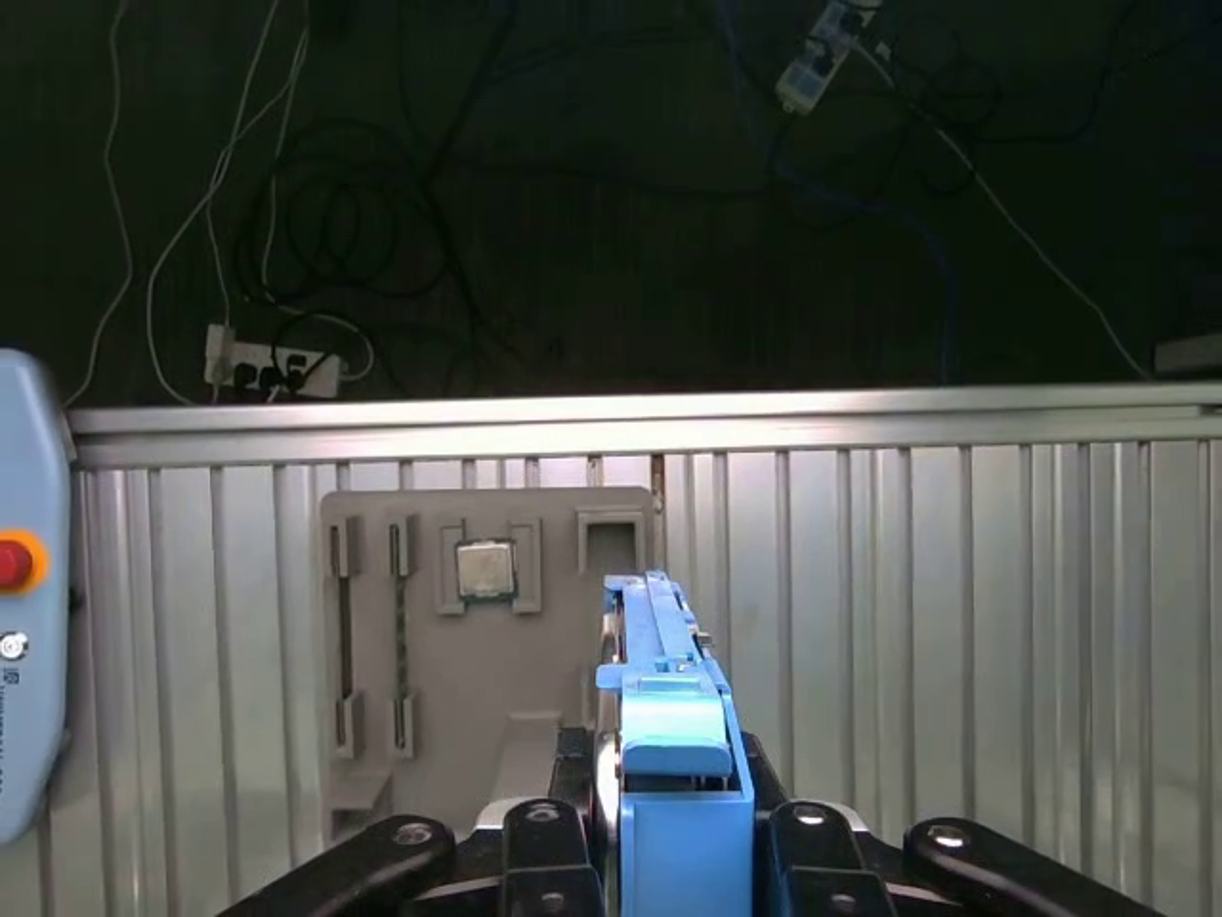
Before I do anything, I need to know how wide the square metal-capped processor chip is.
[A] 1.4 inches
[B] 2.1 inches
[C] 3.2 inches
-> [A]
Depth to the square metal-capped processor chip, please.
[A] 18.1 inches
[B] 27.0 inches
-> [A]
